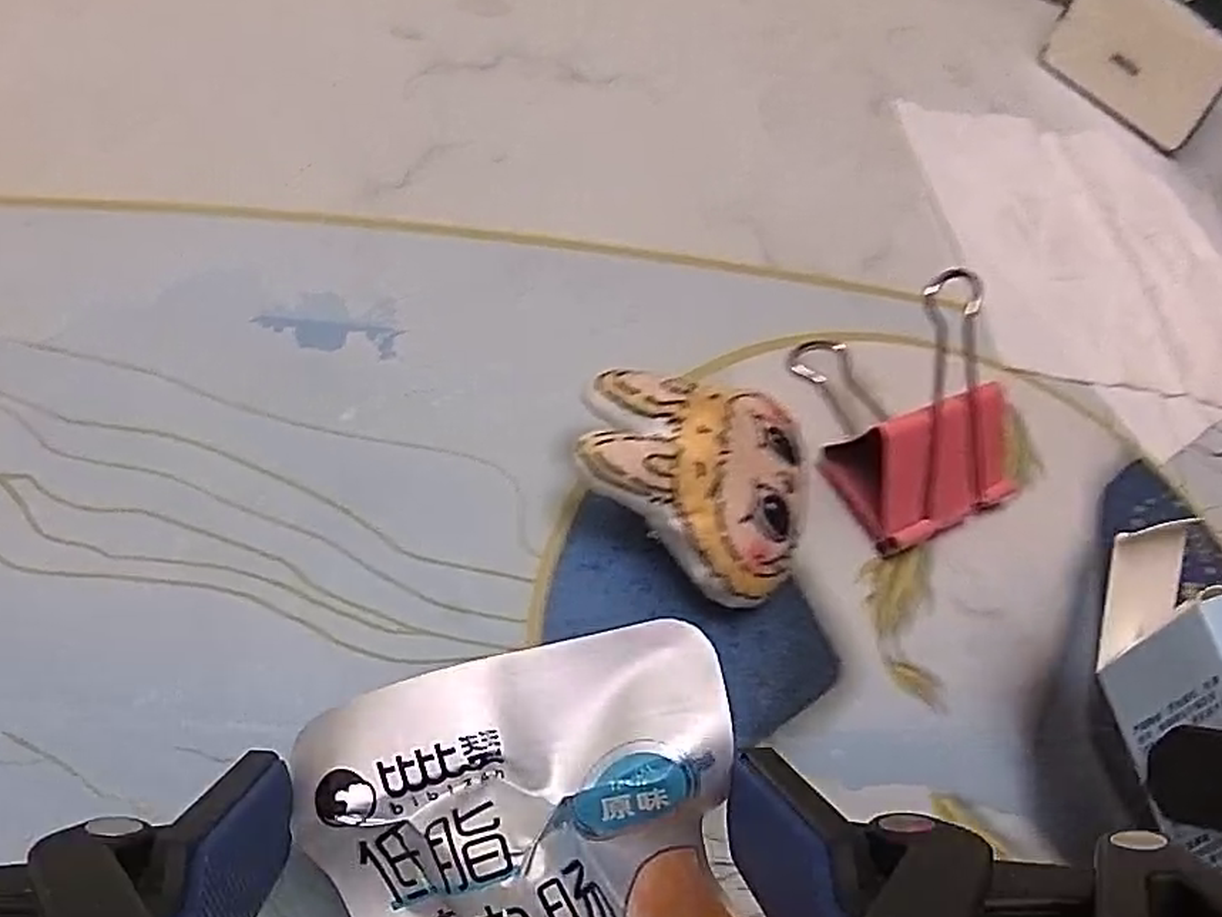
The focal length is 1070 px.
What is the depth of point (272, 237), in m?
0.279
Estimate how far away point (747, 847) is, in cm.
13.5
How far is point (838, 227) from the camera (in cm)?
33.3
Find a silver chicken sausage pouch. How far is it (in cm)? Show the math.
Position in the image: (523, 823)
Opposite edges: (328, 879), (702, 843)
Apparent size = sqrt((702 - 328)^2 + (879 - 843)^2) = 376 px
Real size: about 5.6 cm
Depth = focal length * real size / apparent size = 1070 * 5.6 / 376 = 15.9 cm
